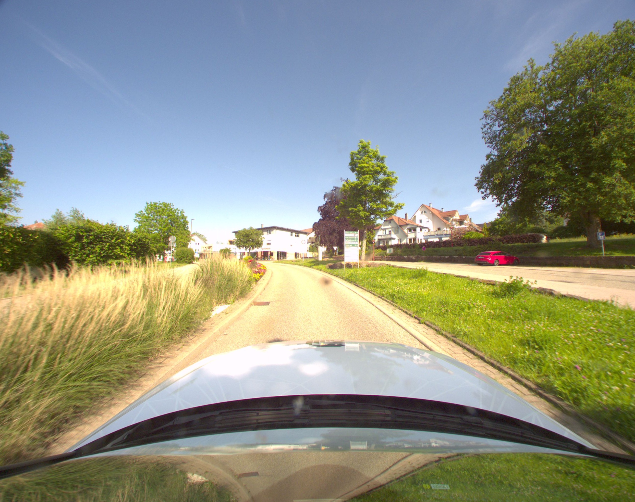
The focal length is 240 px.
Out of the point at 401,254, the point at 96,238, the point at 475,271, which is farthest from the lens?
the point at 401,254

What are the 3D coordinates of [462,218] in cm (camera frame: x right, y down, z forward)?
(4433, -984, 7514)

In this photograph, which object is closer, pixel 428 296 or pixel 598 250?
pixel 428 296

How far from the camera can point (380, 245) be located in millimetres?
61539

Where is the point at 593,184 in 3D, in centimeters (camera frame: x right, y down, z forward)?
(2026, -477, 1772)

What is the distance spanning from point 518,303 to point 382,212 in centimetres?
1478

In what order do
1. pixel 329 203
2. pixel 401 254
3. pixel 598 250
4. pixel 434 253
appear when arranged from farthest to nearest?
pixel 329 203 > pixel 401 254 > pixel 434 253 > pixel 598 250

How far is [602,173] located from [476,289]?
880 inches

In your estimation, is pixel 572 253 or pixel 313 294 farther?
pixel 572 253

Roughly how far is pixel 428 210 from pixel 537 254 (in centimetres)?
4927

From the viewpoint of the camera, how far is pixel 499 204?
25.2 meters

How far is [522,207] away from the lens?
25409mm

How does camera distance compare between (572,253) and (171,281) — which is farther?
(572,253)

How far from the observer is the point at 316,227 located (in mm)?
57145

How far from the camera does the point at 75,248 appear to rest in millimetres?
12251

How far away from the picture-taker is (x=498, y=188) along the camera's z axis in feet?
84.5

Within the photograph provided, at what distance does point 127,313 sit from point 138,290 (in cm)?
64

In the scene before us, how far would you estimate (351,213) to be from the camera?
18329mm

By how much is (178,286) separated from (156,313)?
67 centimetres

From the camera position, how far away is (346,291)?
9011 millimetres

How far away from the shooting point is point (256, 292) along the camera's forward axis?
8300 mm

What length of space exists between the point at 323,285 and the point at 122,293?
8565 millimetres

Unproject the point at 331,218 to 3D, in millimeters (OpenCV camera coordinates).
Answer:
(2065, -7007, 53579)
